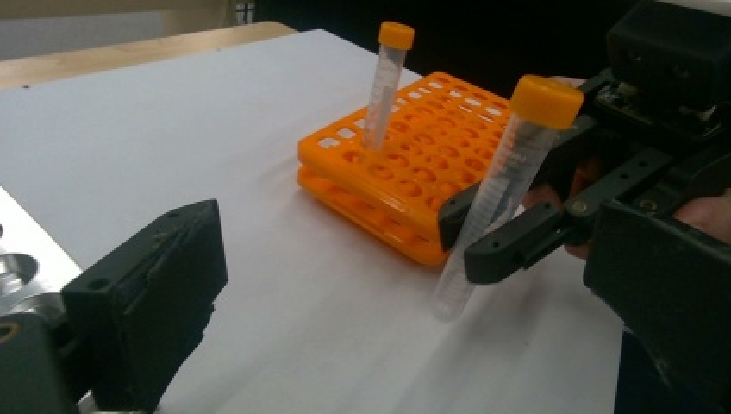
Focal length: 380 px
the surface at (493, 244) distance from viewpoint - 142 millimetres
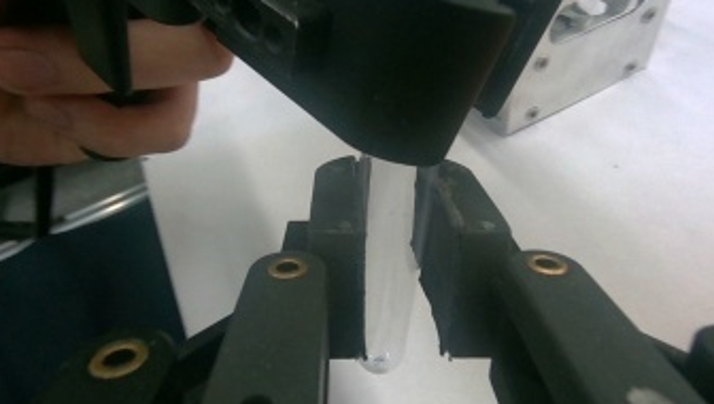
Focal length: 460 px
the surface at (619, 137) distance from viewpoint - 235 millimetres
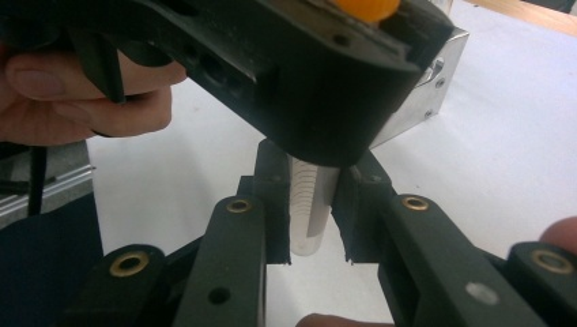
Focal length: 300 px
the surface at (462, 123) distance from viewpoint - 250 millimetres
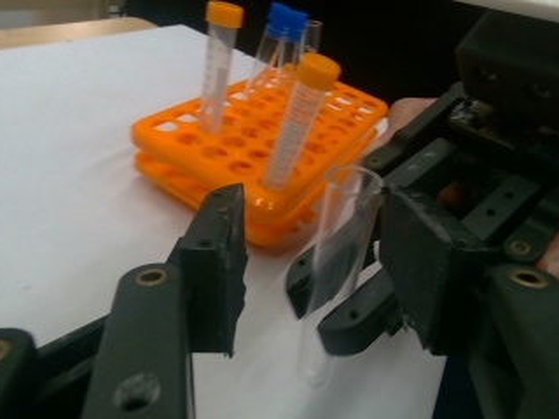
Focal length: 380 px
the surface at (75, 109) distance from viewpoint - 341 millimetres
